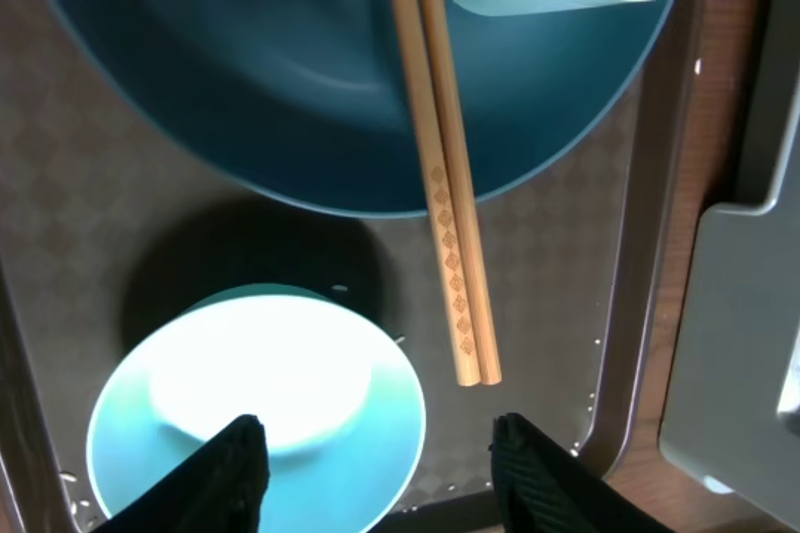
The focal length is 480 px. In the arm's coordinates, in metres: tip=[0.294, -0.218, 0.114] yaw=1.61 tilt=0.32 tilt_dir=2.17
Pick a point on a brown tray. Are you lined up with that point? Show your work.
Brown tray: at (42, 235)
Where the gripper would land: (311, 304)
Error right in the image ≈ -0.093 m
Error up in the image ≈ 0.019 m
Image right, in the arm's axes = (cos(yaw), sin(yaw)) = (cos(1.61), sin(1.61)) = (-0.039, 0.999)
Image up, in the arm's axes = (-sin(yaw), cos(yaw)) = (-0.999, -0.039)
Move = error right * image right + error up * image up = -0.093 * (-0.039, 0.999) + 0.019 * (-0.999, -0.039) = (-0.015, -0.094) m
New position = tip + move = (0.294, -0.218) + (-0.015, -0.094) = (0.279, -0.312) m
Distance to move = sqrt((-0.015)^2 + (-0.094)^2) = 0.095 m
Lined up (within 0.02 m)? 0.095 >= 0.02, so no
